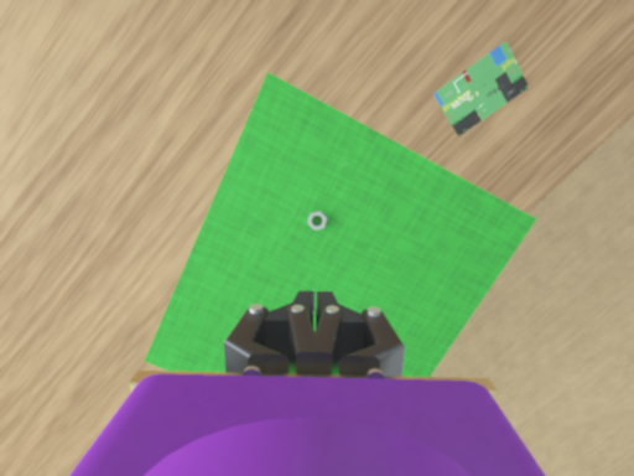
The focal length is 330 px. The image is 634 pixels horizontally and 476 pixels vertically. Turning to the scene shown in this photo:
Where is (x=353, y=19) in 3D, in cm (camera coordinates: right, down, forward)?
(3.6, -21.8, 32.7)

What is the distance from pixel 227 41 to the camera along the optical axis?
32.9 cm

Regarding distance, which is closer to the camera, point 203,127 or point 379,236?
point 203,127

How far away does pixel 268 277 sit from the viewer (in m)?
0.39

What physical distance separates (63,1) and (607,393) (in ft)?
7.08

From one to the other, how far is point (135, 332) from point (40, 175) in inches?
8.18

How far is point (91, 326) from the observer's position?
405 mm

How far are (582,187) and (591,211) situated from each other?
0.10 metres

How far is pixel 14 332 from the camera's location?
40.6 cm

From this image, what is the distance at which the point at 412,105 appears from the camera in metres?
0.35

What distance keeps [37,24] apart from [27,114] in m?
0.09

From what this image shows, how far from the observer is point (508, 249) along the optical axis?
1.280 ft

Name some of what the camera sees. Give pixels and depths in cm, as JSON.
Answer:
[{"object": "card", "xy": [482, 89], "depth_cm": 34.5}, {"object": "nut", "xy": [317, 226], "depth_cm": 36.9}]

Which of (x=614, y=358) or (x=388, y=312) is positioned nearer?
(x=388, y=312)

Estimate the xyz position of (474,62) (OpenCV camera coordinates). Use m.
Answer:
(0.163, -0.181, 0.339)

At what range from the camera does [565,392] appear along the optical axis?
1.48 metres

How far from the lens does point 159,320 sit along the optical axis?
40.5 centimetres
